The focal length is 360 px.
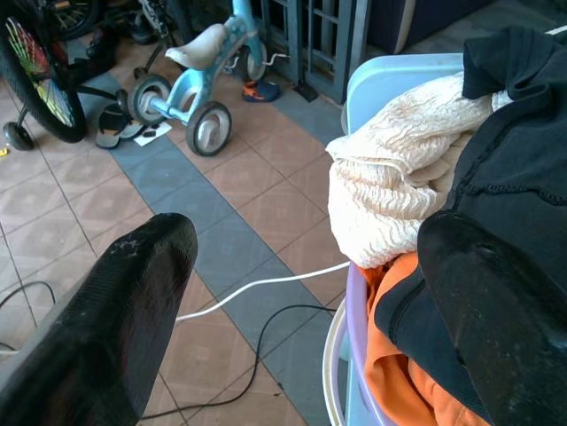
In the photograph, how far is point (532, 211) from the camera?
0.536 ft

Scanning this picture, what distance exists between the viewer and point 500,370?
68 millimetres

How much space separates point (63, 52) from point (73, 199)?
55.4 cm

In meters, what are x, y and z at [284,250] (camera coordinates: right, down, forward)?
(-0.006, 0.101, 0.956)

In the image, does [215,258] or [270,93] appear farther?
[270,93]

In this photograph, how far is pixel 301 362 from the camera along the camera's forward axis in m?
0.803

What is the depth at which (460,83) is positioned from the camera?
27.7 cm

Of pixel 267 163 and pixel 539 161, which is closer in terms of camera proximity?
pixel 539 161

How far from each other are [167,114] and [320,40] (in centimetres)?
56.2

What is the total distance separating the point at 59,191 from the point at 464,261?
127.3 cm

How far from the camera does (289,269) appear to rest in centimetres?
92.7

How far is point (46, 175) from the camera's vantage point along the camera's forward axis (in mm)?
1145

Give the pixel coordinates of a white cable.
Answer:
(267, 281)

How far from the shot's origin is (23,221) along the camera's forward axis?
41.40 inches

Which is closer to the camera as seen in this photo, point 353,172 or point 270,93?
point 353,172

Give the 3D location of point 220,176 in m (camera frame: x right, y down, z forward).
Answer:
(-0.205, -0.112, 1.103)

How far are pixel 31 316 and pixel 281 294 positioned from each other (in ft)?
2.065

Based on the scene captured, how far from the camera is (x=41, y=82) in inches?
43.75
